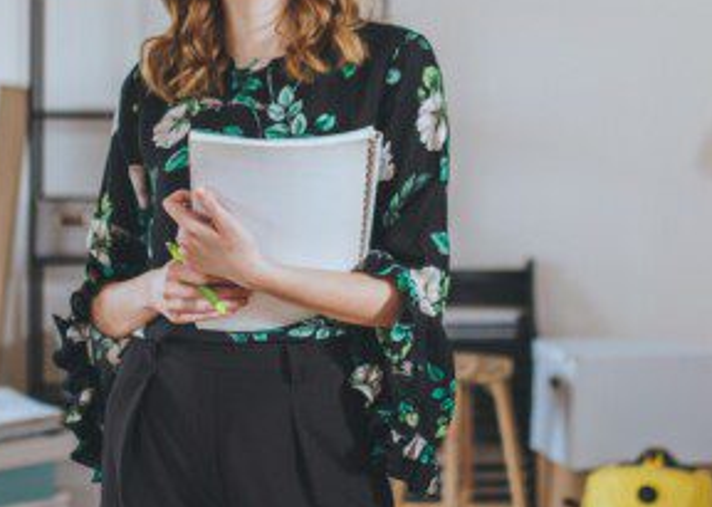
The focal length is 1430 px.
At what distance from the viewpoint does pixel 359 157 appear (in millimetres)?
1419

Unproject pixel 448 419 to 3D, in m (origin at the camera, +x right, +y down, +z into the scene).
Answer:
(0.09, 0.17, 1.49)

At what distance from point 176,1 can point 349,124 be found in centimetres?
28

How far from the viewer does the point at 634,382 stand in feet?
12.0

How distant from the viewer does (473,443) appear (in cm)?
420

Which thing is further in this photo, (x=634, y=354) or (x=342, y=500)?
(x=634, y=354)

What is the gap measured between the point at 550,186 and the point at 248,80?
111 inches

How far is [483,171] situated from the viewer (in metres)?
4.23

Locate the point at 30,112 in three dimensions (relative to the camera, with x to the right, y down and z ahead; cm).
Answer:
(-93, -40, 403)

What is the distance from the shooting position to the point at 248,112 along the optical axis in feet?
4.91

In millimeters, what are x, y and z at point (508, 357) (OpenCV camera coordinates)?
(432, 292, 4132)

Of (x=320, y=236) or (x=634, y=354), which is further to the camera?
(x=634, y=354)

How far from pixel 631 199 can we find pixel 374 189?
2.93 m

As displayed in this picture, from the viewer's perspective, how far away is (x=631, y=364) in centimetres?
367

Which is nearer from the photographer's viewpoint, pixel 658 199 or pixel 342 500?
pixel 342 500

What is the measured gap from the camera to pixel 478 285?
4175 millimetres

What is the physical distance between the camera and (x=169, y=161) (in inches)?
60.3

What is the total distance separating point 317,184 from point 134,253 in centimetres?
33

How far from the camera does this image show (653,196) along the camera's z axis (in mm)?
4291

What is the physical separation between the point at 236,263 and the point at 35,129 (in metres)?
2.78

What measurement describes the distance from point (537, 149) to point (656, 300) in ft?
1.89
